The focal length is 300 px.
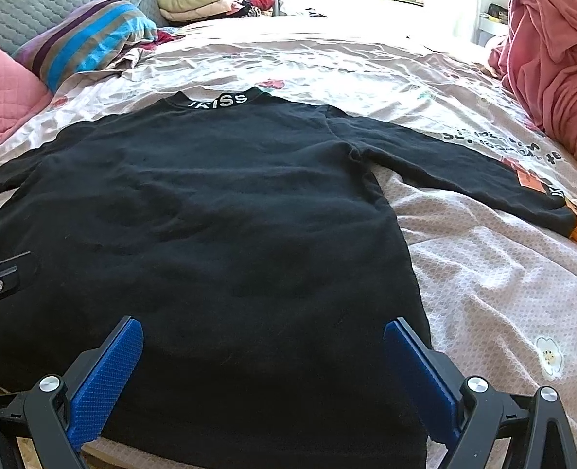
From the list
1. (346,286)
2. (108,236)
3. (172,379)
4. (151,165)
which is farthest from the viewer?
(151,165)

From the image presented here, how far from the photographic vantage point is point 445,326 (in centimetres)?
16.5

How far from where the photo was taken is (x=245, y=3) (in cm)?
158.7

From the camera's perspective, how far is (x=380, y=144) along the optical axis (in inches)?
12.80

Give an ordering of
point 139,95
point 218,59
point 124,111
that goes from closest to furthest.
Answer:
point 124,111 → point 139,95 → point 218,59

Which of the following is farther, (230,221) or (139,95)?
(139,95)

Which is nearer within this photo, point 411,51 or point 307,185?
point 307,185

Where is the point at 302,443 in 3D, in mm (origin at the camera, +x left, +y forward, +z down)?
(-10, 128, 109)

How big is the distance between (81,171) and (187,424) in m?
0.310

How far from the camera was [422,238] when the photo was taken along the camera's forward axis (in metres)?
0.226

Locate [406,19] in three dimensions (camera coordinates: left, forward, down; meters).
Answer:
(-1.157, 2.114, -2.015)

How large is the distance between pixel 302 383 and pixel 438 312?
98 millimetres

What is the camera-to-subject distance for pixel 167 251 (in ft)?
0.688

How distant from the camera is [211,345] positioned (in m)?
0.161

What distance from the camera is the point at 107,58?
0.674m

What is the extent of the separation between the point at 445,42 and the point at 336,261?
4.987 ft

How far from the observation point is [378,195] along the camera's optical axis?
0.250 meters

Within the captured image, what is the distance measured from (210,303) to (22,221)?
236 millimetres

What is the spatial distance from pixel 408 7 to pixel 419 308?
10.021 feet

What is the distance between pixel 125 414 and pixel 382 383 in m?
0.147

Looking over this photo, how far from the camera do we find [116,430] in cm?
12.4

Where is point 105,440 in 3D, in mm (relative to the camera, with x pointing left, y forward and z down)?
(108, 124, 126)

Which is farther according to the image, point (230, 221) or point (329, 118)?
point (329, 118)
